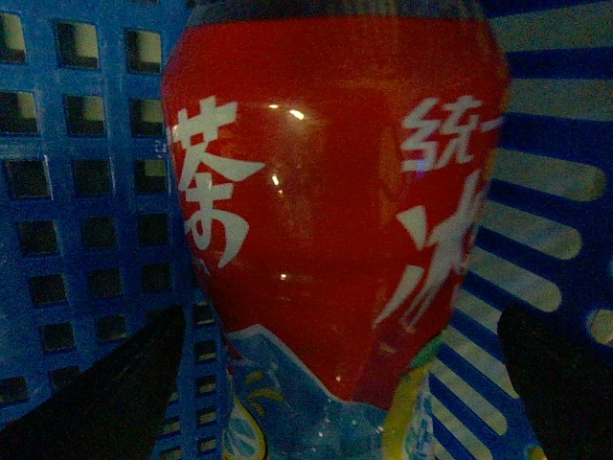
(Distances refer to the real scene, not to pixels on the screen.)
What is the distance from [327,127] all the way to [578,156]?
0.208ft

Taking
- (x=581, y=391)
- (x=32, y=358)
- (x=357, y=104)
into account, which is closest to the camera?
(x=357, y=104)

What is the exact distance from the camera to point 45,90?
0.083 metres

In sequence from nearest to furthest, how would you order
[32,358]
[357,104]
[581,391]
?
[357,104]
[581,391]
[32,358]

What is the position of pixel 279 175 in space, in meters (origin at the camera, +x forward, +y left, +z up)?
(0.053, 0.004, 0.008)

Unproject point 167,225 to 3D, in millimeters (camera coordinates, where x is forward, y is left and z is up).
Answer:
(105, 38, 2)

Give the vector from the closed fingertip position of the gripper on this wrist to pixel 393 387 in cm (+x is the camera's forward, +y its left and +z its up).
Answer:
(-2.5, -0.9, -0.8)

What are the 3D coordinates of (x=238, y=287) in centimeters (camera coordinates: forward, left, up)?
(6.5, 1.2, -0.9)

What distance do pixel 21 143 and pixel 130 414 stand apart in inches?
2.51

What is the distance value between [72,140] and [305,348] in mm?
72

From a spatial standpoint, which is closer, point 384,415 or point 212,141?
point 212,141

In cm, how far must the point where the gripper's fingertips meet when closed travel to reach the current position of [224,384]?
5.8

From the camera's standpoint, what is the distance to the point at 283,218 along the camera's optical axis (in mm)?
56

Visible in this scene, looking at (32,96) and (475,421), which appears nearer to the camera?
(32,96)

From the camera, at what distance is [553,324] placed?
8.9 centimetres

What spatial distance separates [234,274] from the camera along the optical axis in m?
0.064

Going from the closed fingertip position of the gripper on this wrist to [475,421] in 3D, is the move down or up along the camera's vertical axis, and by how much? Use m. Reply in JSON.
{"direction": "down", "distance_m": 0.034}

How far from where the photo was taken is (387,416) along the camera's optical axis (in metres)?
0.079

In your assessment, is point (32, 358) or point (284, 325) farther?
point (32, 358)

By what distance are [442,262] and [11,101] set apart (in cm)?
9.3

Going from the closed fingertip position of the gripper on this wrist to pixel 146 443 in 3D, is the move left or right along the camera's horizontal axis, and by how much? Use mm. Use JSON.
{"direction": "left", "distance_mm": 43}

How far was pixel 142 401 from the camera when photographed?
7.9 centimetres

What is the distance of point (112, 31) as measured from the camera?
83mm

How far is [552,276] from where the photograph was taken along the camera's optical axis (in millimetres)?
88

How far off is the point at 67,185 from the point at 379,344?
0.081 m

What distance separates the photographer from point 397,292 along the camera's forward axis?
6.1 centimetres

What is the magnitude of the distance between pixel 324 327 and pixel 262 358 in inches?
0.66
